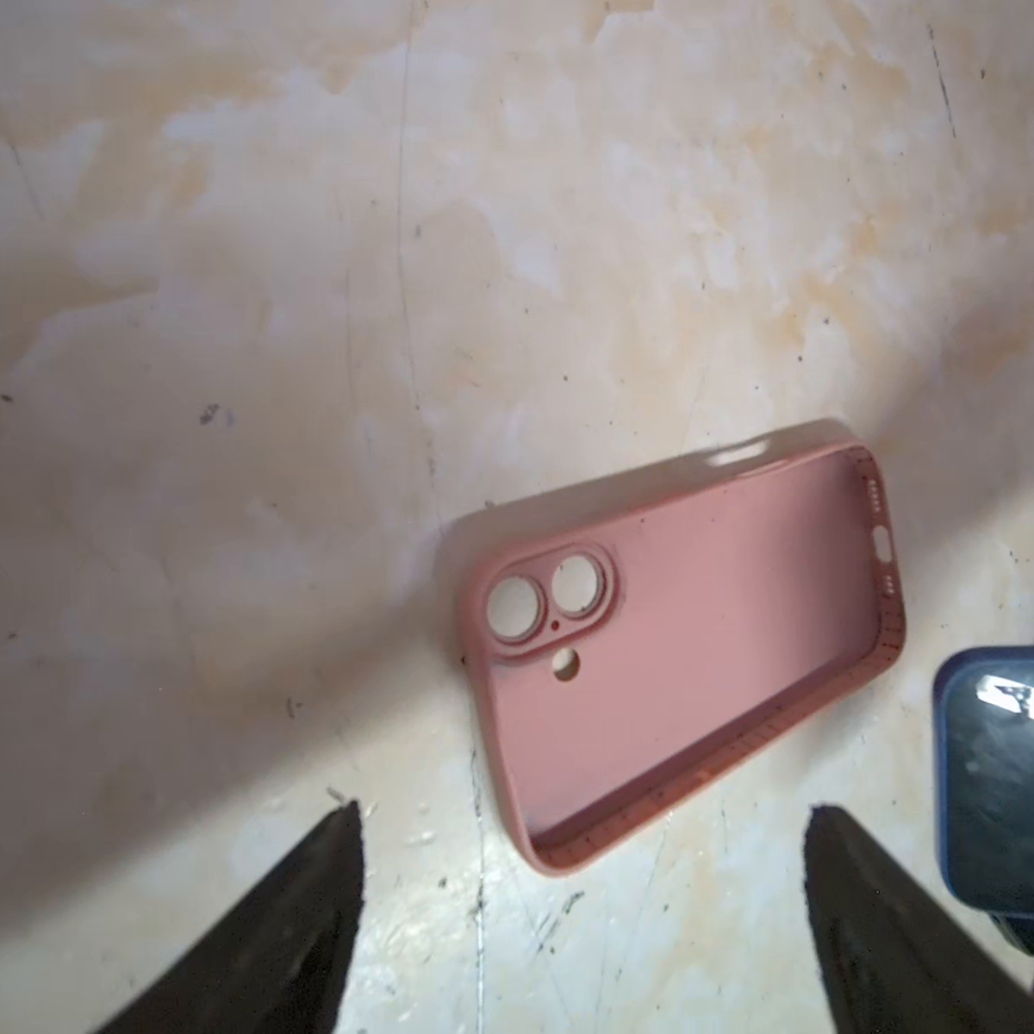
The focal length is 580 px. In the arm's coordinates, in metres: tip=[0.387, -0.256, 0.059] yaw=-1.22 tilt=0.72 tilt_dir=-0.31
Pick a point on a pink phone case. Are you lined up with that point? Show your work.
Pink phone case: pixel (743, 622)
Spot straight below the gripper: (483, 761)
Error right in the picture: about 0.082 m
Error up in the picture: about 0.026 m
Picture right, in the arm's axes = (cos(yaw), sin(yaw)) = (cos(-1.22), sin(-1.22)) = (0.344, -0.939)
Picture up, in the arm's axes = (-sin(yaw), cos(yaw)) = (0.939, 0.344)
Move = error right * picture right + error up * picture up = 0.082 * (0.344, -0.939) + 0.026 * (0.939, 0.344) = (0.053, -0.068) m
Target = tip + move = (0.387, -0.256) + (0.053, -0.068) = (0.440, -0.324) m
Distance to move = sqrt(0.053^2 + (-0.068)^2) = 0.086 m
Lined up (within 0.02 m)? 0.086 >= 0.02, so no
